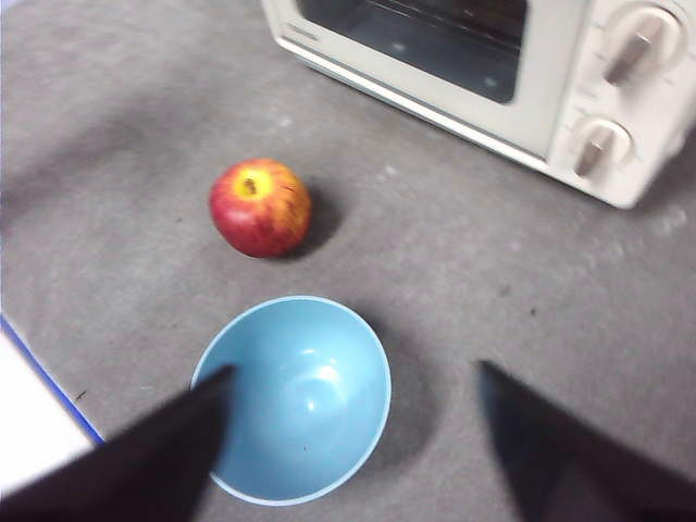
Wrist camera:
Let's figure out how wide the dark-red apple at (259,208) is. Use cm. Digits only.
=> 7.8
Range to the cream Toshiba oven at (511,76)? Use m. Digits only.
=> 0.332
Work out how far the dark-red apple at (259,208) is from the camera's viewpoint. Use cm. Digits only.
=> 34.8
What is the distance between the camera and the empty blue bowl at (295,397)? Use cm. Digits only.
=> 33.3
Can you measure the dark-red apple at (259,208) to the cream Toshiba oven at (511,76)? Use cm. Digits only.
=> 19.5
